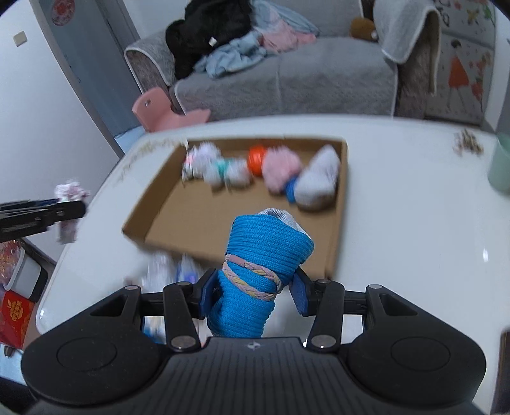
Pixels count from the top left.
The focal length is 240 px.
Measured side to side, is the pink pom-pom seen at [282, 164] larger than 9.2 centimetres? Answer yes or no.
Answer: no
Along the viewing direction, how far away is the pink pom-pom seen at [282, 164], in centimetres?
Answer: 30.5
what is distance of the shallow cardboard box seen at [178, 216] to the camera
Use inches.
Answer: 13.7
